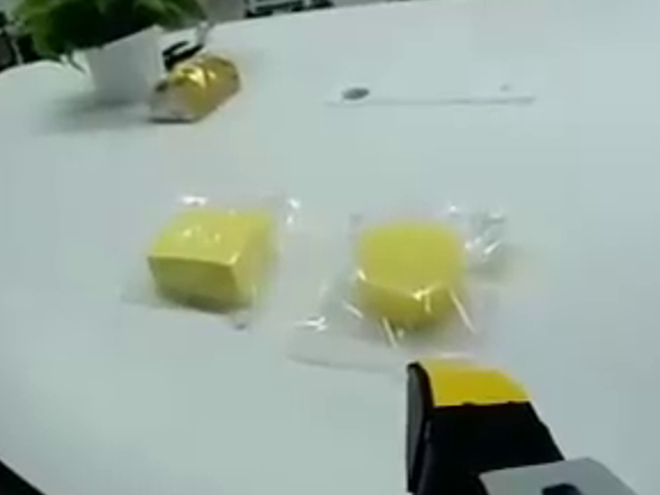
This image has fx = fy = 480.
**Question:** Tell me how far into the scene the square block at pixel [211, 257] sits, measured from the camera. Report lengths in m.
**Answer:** Approximately 0.356 m

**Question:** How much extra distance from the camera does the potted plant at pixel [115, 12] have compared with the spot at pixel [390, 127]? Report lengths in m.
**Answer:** Approximately 0.130 m

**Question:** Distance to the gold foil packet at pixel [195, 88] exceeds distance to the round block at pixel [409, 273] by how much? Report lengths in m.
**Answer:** Approximately 0.355 m

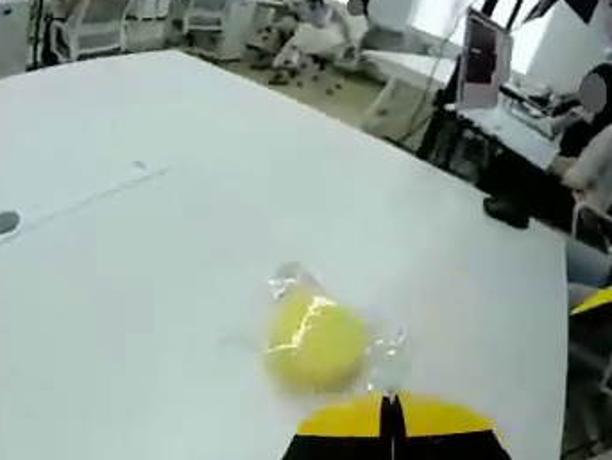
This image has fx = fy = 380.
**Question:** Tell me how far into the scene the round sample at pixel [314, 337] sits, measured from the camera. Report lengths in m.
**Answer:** Approximately 0.286 m

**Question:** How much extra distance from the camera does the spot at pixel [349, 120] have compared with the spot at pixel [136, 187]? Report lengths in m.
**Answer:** Approximately 2.693 m

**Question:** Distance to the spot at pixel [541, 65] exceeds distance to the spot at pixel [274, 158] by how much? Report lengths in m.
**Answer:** Approximately 2.854 m

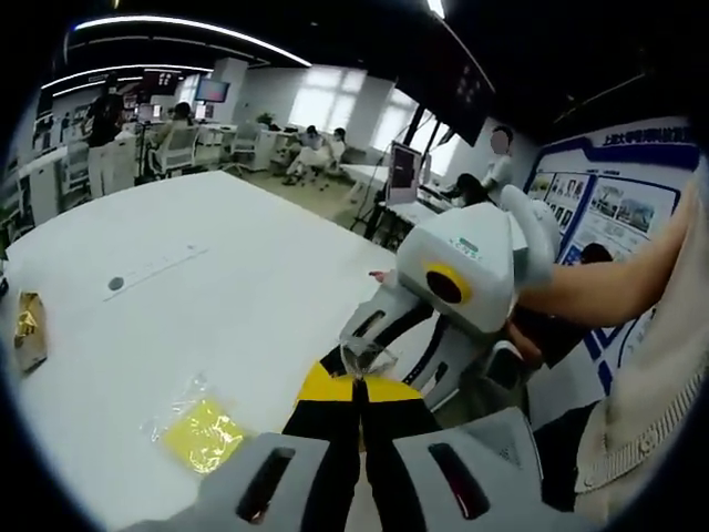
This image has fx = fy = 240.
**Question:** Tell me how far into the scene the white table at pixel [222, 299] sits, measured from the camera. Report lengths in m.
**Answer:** Approximately 0.379 m

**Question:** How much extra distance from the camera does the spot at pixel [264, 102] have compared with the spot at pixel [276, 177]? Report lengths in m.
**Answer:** Approximately 0.870 m

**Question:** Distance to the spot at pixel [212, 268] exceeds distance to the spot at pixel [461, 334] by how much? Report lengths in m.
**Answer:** Approximately 0.294 m

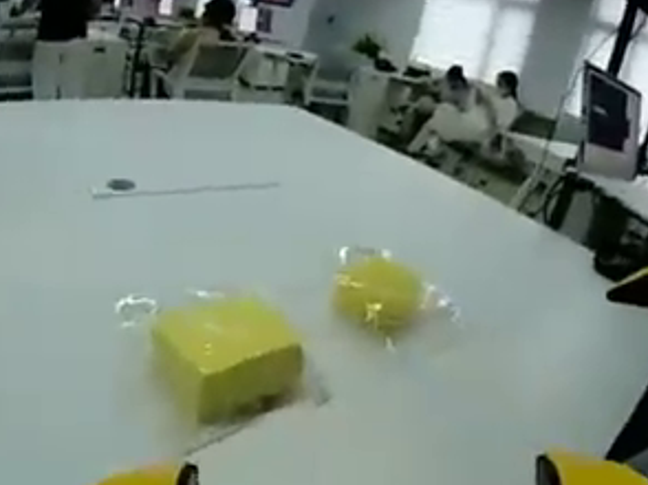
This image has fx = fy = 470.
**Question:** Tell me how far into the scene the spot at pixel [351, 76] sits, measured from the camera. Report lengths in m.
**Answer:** Approximately 4.136 m

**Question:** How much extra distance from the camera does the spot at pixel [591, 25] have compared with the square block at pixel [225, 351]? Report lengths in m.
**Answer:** Approximately 3.640 m

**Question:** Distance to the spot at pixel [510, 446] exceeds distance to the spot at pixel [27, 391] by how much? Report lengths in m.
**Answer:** Approximately 0.047 m

